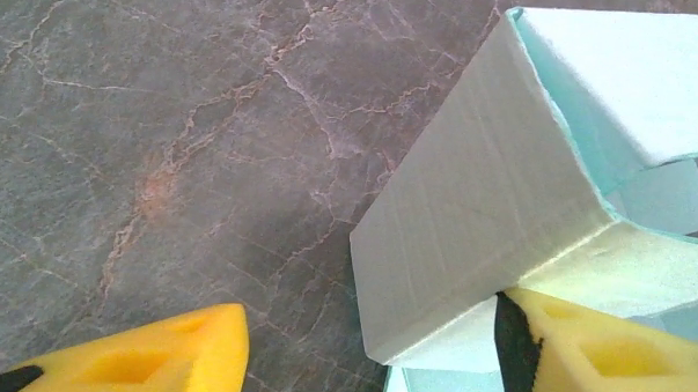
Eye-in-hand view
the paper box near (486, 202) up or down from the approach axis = up
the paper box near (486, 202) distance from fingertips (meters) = 0.033
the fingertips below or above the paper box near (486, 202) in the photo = below
